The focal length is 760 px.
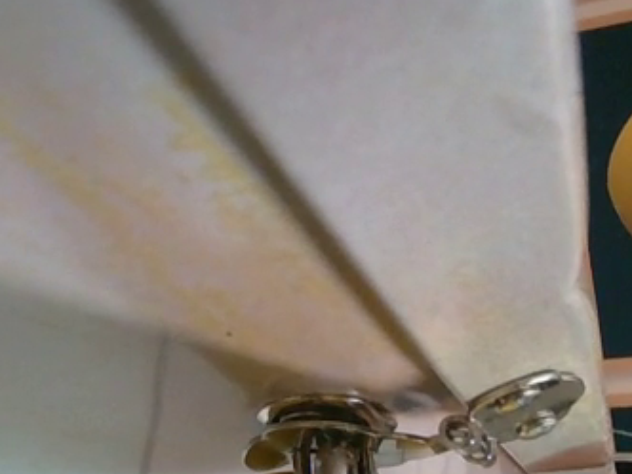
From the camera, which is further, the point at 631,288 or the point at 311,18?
the point at 631,288

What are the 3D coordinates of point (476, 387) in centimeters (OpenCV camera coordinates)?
(1.6, 1.5, 7.6)

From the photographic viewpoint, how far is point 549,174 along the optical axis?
0.160ft

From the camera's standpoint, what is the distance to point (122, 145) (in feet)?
0.158

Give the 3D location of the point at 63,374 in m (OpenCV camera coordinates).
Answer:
(-0.026, 0.014, 0.079)

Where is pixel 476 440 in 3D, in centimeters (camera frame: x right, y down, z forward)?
(1.9, 2.5, 9.0)

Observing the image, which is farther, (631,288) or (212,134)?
(631,288)

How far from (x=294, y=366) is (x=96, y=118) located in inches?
1.38

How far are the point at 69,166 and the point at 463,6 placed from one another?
2.7cm

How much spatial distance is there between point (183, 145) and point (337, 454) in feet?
0.131

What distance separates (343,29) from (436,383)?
4.5 cm

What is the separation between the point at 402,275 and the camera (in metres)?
0.059

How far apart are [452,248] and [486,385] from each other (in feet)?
0.084

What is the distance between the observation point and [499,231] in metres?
0.054

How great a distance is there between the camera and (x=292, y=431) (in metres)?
0.079

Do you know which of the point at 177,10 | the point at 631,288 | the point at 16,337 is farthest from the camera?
the point at 631,288

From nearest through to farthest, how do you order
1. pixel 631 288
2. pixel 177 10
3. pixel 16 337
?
pixel 177 10 < pixel 16 337 < pixel 631 288

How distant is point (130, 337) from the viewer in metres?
0.070

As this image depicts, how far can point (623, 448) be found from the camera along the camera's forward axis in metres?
0.639

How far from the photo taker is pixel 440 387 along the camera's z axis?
76mm

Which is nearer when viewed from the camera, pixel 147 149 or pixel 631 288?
pixel 147 149

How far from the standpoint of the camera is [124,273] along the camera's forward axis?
61 mm
